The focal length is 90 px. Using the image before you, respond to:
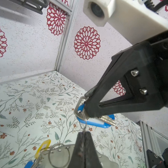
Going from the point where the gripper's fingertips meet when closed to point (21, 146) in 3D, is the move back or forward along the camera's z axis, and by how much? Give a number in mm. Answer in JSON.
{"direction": "forward", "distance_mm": 191}

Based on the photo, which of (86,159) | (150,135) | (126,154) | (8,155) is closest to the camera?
(86,159)

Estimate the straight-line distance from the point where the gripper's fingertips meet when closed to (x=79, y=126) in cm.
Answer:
34.9

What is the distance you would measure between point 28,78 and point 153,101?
23.94 inches

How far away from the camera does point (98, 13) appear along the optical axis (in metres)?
0.104

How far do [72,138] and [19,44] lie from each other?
1.627 ft

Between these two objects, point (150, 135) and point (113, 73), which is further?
point (150, 135)

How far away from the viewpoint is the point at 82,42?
687 mm

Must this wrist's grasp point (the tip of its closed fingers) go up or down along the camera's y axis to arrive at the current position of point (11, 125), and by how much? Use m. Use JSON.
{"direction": "down", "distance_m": 0.081}

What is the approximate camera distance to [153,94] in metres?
0.095

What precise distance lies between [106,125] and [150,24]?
0.370 ft

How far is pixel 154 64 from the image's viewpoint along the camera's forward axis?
9.2 centimetres

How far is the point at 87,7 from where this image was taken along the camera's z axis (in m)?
0.106

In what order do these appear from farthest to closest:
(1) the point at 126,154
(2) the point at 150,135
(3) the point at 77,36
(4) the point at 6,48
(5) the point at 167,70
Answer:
(3) the point at 77,36
(2) the point at 150,135
(4) the point at 6,48
(1) the point at 126,154
(5) the point at 167,70

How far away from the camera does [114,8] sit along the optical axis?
95mm

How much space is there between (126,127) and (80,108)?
52.5 centimetres

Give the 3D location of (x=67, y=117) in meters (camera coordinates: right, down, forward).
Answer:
(-0.079, 0.143, 0.438)

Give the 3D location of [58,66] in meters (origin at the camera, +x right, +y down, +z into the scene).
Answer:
(-0.225, -0.139, 0.804)

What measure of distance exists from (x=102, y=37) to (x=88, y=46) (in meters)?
0.115

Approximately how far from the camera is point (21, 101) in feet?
1.353

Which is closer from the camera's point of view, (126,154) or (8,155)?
(8,155)

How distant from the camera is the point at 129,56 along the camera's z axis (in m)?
0.091

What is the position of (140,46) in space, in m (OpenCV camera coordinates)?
(0.054, -0.034, 0.090)

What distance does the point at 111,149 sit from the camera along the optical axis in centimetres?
39.1

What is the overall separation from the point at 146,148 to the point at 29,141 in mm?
527

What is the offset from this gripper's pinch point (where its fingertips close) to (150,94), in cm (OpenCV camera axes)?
(6.9, -4.1, 0.1)
